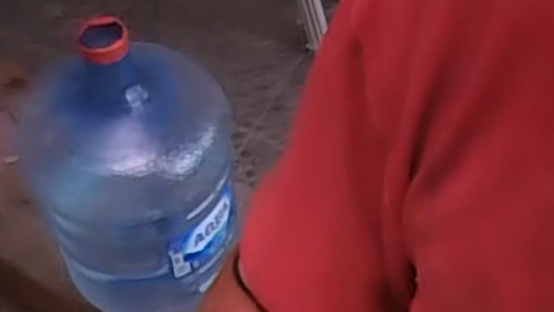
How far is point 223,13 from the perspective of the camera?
193.8cm

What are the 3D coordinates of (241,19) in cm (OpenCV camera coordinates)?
(-9.0, -34.6, 192.8)

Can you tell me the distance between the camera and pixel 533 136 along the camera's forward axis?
0.729 feet

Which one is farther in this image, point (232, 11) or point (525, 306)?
point (232, 11)

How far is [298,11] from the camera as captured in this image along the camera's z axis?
1.91 m

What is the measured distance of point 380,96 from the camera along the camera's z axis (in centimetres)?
26.5

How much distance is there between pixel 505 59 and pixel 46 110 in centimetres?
84.7

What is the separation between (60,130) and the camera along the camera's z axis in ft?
3.09

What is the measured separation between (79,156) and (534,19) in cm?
76.0

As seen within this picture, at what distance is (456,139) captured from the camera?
0.797 feet

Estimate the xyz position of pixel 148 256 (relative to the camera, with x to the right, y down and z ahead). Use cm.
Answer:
(-16.3, 12.7, 99.5)

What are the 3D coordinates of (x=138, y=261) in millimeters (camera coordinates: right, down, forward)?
(-178, 135, 1005)

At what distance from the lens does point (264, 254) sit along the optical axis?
1.290 feet

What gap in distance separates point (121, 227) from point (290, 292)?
0.57m

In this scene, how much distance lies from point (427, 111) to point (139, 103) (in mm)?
681

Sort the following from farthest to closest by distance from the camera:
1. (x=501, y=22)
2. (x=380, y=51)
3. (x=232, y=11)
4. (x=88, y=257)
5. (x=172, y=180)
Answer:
1. (x=232, y=11)
2. (x=88, y=257)
3. (x=172, y=180)
4. (x=380, y=51)
5. (x=501, y=22)

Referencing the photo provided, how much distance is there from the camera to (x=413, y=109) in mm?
253

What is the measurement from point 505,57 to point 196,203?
765 mm

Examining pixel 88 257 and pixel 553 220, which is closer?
pixel 553 220

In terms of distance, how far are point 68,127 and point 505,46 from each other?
782mm

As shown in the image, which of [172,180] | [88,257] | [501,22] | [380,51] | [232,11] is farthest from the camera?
[232,11]

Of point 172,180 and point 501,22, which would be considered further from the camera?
point 172,180

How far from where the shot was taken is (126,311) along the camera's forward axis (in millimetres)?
1120
